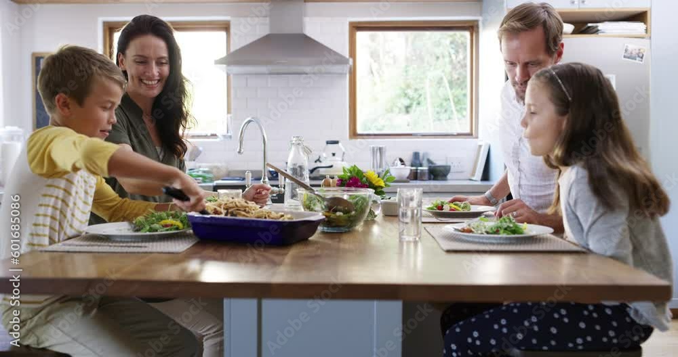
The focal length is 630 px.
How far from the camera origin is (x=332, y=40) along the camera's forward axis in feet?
16.1

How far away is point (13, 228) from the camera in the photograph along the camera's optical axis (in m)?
1.50

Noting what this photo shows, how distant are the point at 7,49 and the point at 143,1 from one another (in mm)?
1079

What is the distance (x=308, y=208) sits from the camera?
73.6 inches

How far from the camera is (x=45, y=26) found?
4887 millimetres

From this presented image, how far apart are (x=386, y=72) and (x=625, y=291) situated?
407cm

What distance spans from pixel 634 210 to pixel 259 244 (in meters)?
0.88

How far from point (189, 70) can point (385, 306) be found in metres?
4.11

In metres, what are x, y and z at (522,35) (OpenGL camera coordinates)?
(0.66, 0.51, -2.24)

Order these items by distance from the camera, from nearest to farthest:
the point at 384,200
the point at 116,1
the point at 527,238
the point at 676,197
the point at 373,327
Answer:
the point at 373,327, the point at 527,238, the point at 384,200, the point at 676,197, the point at 116,1

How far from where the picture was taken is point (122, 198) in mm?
2078

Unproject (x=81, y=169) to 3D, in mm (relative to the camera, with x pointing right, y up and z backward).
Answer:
(-622, 21, -1512)

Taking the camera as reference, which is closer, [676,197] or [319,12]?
[676,197]

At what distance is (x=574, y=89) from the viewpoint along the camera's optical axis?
1.55 meters

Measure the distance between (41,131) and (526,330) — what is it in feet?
4.05

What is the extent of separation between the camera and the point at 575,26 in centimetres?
448

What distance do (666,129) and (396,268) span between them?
11.5ft

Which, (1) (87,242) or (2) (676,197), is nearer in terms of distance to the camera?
(1) (87,242)

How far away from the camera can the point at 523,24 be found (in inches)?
88.2

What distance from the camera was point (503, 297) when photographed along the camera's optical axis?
3.65 feet

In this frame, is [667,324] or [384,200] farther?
[384,200]

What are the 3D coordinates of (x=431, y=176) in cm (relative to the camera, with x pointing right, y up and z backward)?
(70, 2, -477)

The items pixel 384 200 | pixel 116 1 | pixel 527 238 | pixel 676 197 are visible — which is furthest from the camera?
pixel 116 1
